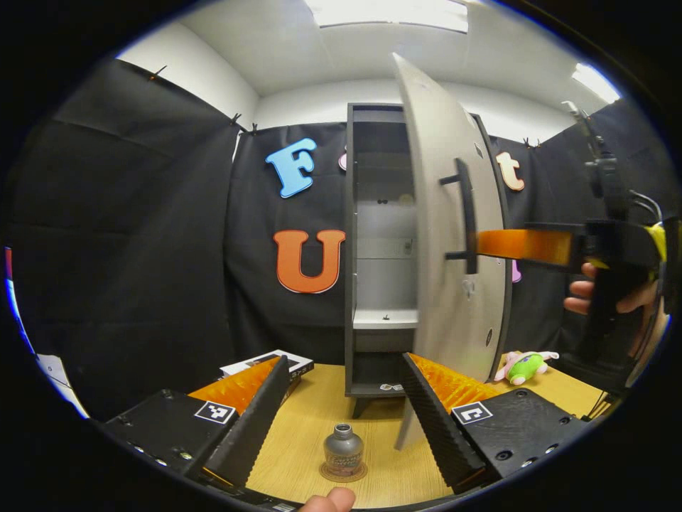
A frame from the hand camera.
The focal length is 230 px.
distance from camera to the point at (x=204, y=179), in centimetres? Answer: 81.0 centimetres
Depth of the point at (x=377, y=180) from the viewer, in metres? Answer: 0.733 metres
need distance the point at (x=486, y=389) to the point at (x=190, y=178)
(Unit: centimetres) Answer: 106.4 centimetres
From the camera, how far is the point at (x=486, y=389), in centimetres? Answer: 7.6 centimetres
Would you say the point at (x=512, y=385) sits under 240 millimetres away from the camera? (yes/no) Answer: No
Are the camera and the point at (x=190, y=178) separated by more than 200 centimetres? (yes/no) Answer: No
